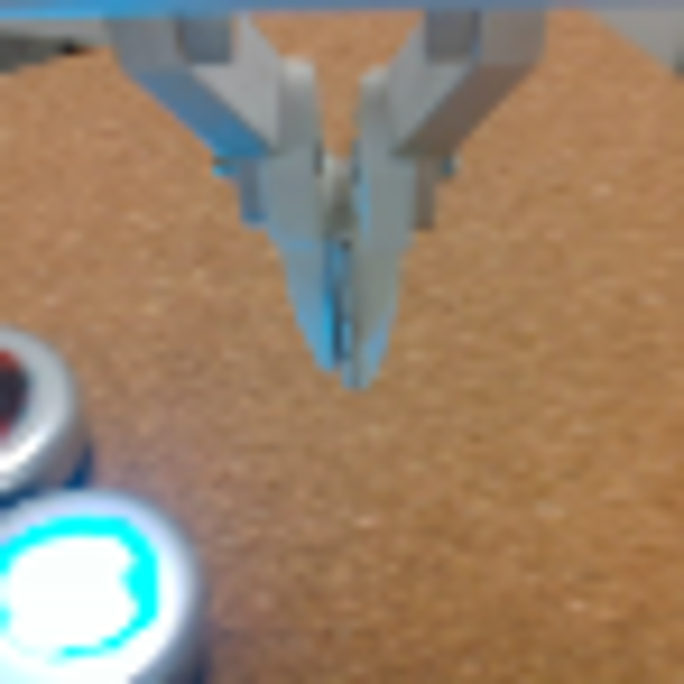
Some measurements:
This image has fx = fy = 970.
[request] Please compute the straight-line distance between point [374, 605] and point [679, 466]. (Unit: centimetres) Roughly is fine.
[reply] About 12 cm apart.
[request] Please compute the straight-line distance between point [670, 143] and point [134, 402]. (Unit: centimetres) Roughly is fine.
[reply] About 27 cm apart.
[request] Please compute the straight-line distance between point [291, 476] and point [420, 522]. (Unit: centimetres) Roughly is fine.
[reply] About 4 cm apart.
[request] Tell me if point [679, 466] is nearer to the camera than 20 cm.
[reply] No.
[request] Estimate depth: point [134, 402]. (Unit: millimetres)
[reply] Around 336 mm.
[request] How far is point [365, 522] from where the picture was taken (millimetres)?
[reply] That's 309 mm.
